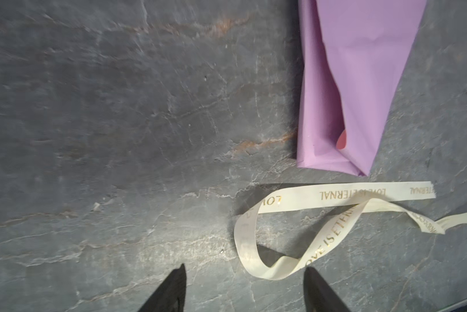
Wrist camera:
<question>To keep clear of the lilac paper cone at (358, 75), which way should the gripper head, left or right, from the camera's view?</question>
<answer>Left</answer>
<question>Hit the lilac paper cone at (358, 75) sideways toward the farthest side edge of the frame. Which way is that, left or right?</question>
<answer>Left</answer>
